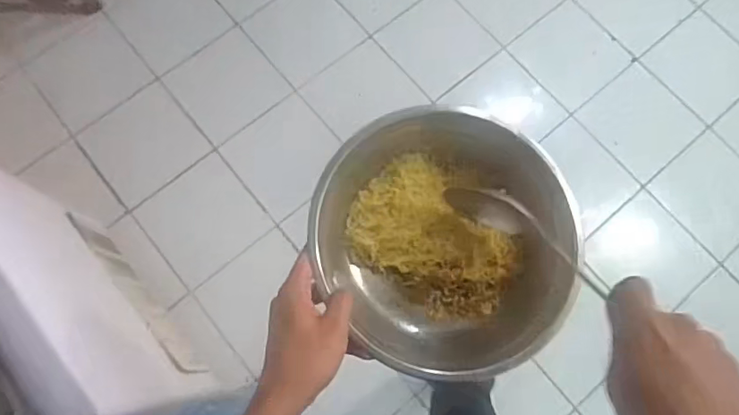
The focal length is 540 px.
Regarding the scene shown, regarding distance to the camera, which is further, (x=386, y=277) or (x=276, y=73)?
(x=276, y=73)

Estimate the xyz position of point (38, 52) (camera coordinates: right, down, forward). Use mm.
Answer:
(-981, -459, 1588)

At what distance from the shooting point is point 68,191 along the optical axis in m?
1.48

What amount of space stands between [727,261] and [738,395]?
56.10 inches

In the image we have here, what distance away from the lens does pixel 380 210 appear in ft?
1.81

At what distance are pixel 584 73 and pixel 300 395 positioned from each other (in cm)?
154.2

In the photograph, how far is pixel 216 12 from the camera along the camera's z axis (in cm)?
167.2

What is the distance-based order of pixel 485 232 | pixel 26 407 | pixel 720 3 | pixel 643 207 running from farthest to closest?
pixel 720 3 → pixel 643 207 → pixel 26 407 → pixel 485 232

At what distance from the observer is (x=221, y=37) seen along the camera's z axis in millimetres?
1663

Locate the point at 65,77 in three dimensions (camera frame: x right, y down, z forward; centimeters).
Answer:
(-89.3, -38.3, 157.8)

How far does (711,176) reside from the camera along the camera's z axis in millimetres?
1557

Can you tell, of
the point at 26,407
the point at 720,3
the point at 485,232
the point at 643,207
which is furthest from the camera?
the point at 720,3

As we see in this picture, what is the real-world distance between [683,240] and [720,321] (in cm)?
25.1

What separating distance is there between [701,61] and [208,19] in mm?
1493

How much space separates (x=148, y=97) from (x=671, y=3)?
159.9 cm

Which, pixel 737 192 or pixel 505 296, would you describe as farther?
pixel 737 192

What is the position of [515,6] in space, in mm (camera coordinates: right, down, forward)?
(454, -623, 1665)

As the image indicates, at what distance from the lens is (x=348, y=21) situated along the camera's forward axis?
1.66 metres

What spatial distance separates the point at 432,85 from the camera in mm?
1670

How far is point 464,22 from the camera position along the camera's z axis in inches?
65.49

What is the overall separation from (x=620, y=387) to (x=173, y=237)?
134.6 cm

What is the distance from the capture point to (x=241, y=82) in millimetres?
1593

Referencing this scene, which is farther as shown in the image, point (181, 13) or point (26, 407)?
point (181, 13)
